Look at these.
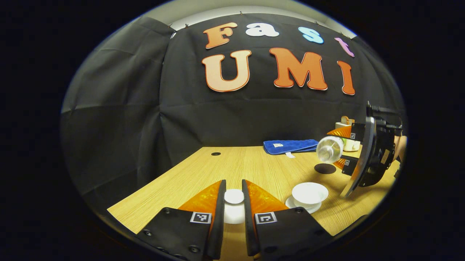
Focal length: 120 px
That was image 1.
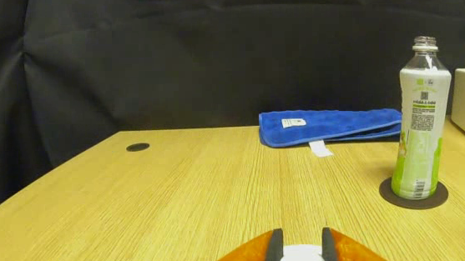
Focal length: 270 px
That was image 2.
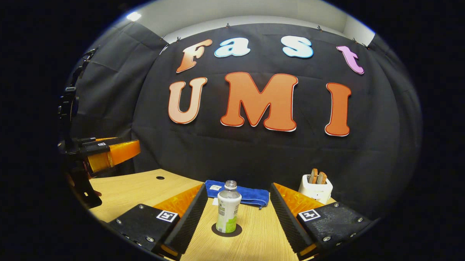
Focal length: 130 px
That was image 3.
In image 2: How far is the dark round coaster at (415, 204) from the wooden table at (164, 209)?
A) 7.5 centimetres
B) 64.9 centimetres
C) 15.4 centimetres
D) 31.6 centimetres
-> D
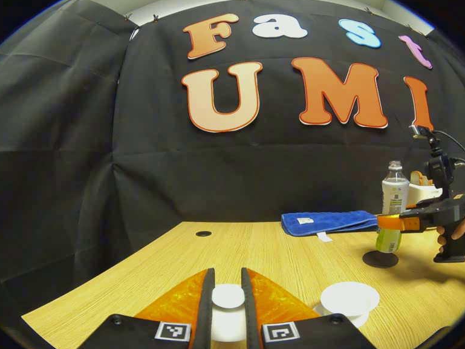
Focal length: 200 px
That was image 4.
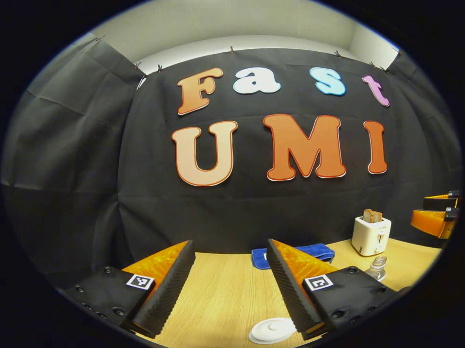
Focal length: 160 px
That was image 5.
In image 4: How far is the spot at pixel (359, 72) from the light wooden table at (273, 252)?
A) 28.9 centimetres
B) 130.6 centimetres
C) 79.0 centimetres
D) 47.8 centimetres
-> C
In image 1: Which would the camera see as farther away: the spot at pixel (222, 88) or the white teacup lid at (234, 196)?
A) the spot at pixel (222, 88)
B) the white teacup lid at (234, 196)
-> A
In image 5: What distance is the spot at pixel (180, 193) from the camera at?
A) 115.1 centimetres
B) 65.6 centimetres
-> B
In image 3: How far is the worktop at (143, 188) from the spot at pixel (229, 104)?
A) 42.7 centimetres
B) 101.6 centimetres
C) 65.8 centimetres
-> C
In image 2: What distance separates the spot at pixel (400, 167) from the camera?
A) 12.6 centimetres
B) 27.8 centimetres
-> B
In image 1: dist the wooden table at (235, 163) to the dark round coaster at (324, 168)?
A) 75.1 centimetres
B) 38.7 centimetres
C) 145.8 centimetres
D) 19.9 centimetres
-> B
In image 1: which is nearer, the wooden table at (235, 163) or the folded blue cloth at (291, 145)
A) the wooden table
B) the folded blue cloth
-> A
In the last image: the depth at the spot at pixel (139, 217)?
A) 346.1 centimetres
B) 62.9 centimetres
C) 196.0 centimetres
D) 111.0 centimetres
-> B
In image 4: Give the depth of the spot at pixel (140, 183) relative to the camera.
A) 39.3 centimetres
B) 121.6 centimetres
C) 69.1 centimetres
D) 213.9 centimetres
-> C
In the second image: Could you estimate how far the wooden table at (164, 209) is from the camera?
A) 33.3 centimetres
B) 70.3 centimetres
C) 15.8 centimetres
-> A
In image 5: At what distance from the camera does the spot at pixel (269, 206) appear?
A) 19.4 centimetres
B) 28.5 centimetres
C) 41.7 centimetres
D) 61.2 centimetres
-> D
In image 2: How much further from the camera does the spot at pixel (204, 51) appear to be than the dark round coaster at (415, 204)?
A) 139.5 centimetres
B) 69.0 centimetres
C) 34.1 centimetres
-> C
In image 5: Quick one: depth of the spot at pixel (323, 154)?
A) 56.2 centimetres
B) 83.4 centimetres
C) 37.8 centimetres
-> A
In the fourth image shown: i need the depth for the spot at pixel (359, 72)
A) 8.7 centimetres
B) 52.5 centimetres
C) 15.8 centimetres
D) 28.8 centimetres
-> B
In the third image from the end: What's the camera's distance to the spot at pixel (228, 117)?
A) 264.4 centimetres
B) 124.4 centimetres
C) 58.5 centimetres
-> C
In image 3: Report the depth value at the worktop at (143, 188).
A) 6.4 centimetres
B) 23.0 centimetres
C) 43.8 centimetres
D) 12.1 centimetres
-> C
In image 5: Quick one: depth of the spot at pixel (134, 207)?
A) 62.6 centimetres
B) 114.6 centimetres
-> A
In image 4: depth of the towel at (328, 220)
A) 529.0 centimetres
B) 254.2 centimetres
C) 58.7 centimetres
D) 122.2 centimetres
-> C
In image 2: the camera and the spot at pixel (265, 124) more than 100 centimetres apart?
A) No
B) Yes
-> A
